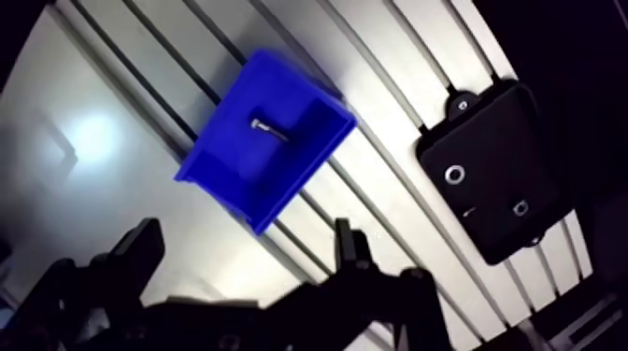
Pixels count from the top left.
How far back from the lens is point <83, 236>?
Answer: 448 mm, roughly.
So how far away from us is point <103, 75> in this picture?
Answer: It's about 345 mm away.
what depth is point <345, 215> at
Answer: Somewhere near 416 mm.
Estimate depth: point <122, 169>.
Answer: Roughly 394 mm from the viewpoint.
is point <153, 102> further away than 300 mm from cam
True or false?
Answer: true
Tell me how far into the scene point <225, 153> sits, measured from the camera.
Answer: 389 mm.
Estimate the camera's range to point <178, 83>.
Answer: Roughly 357 mm.
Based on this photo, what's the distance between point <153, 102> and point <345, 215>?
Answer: Best guess: 256 mm.
